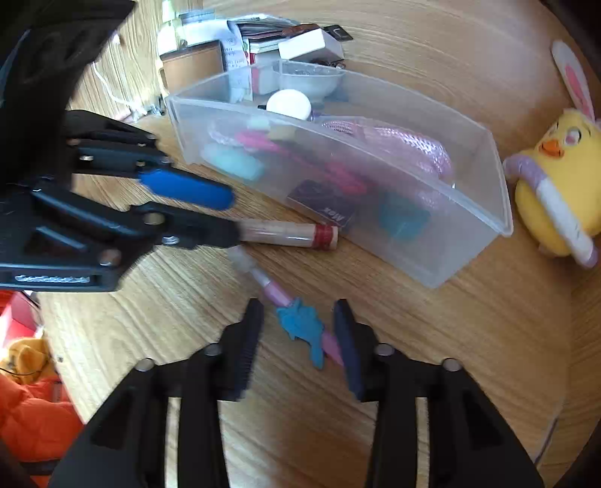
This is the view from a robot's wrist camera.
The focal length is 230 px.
At what distance from the camera does point (452, 313) appear?
Approximately 0.126 m
Please give distance of point (240, 288) from point (330, 443).
Approximately 0.104 m
So how far away from us is point (330, 443) in this picture?
Approximately 0.087 m
